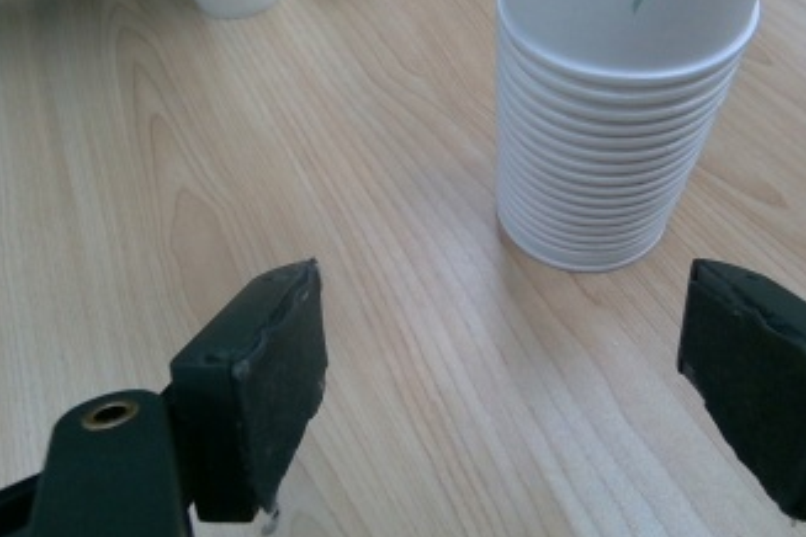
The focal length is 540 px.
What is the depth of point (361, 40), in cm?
30.0
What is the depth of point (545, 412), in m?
0.186
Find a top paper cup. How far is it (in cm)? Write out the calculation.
Position in the image: (647, 23)
Edge pixels: (511, 23), (748, 23)
Size in pixels = 748 - 511 = 237 px
Physical size ≈ 5.9 cm
Distance from the camera = focal length × physical size / size in pixels = 540 × 5.9 / 237 = 13.4 cm
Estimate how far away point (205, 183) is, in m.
0.251
